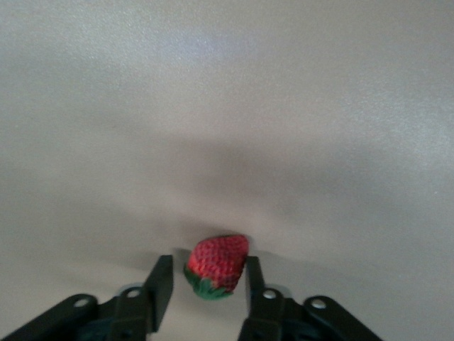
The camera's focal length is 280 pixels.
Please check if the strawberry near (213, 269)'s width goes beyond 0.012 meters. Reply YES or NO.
YES

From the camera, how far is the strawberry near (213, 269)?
It's about 137 millimeters away.

